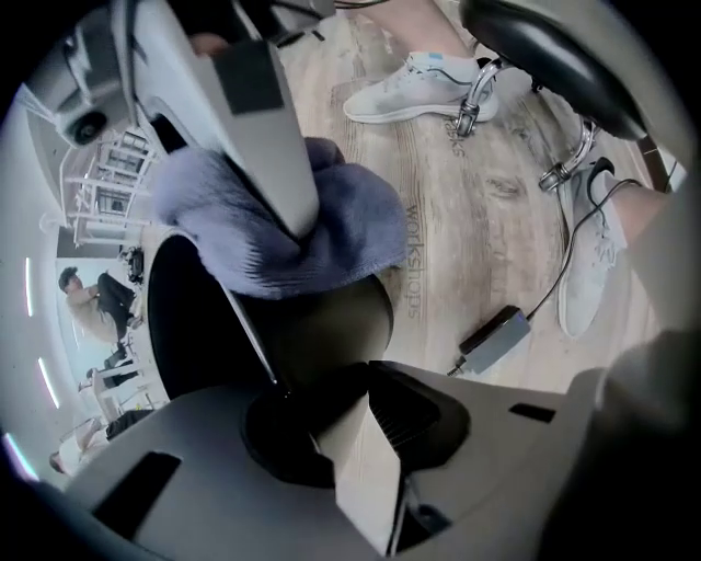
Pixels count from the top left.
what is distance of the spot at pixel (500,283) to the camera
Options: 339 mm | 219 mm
219 mm
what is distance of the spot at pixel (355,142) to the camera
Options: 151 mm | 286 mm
286 mm
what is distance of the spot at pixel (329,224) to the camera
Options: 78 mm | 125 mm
78 mm
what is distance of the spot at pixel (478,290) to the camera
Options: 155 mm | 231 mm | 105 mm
231 mm
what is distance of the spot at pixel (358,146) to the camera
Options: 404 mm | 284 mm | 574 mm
284 mm
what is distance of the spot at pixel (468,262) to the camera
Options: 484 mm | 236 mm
236 mm
